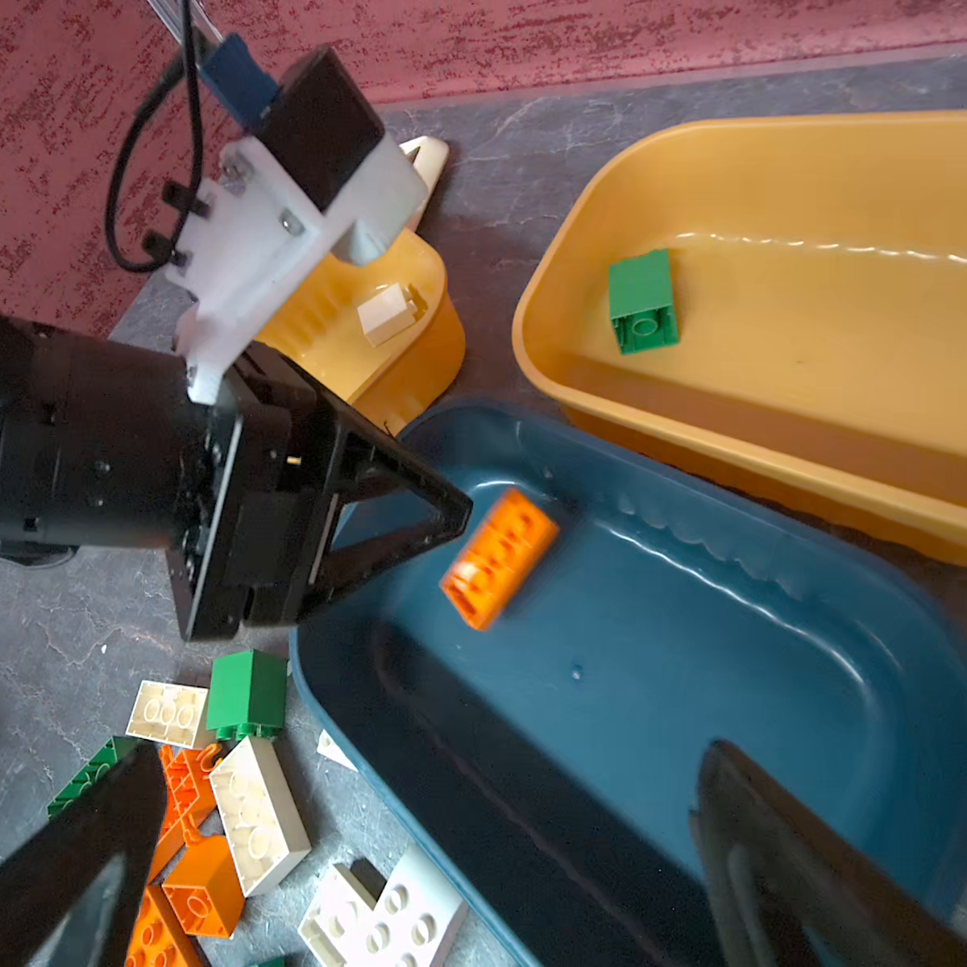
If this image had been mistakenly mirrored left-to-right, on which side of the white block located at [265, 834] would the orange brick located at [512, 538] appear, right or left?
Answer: Left.
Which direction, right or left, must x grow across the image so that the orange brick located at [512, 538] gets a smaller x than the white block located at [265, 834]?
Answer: Left.
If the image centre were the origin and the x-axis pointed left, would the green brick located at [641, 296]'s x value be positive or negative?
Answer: Negative.
